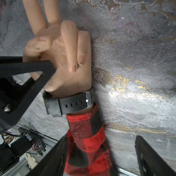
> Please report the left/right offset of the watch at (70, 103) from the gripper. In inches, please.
1.9 left
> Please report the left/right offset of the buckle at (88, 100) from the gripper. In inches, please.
0.9 left
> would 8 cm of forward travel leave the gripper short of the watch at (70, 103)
no
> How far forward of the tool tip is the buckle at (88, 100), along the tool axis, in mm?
67
